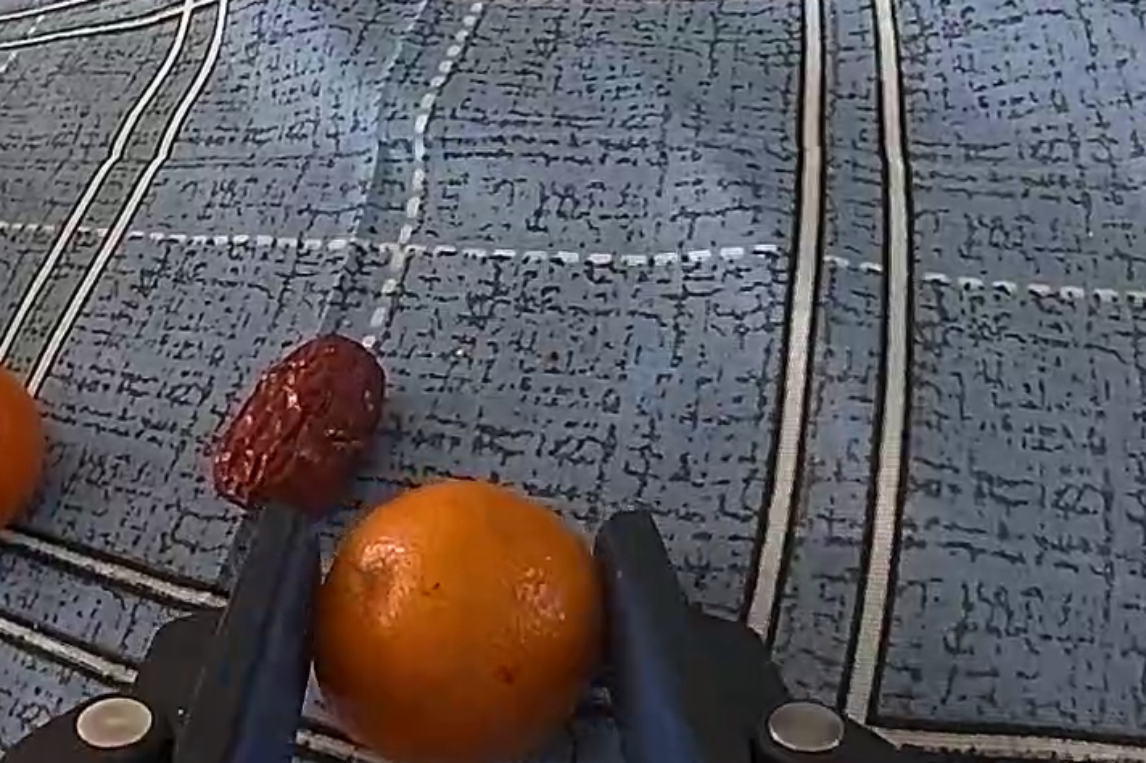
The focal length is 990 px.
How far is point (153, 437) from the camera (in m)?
0.166
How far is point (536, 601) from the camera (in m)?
0.100
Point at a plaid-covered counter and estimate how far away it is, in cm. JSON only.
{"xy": [1027, 296], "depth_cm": 12.9}
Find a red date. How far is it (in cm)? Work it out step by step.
Position in the image: (303, 420)
Endpoints: (252, 507), (361, 344)
Size in pixels = sqrt((361 - 252)^2 + (507 - 344)^2) = 196 px
Actual size ≈ 2.9 cm
Depth = focal length * actual size / size in pixels = 990 * 2.9 / 196 = 14.6 cm
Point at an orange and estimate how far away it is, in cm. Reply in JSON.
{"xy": [459, 622], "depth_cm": 9.8}
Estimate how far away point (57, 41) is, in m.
0.267
